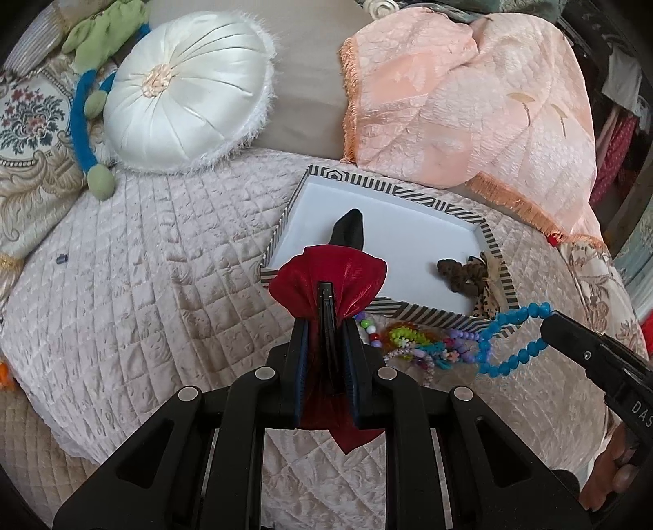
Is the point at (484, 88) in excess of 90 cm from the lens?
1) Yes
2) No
2

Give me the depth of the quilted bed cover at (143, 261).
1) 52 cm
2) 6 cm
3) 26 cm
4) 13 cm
3

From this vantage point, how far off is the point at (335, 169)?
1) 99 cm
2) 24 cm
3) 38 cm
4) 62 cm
3

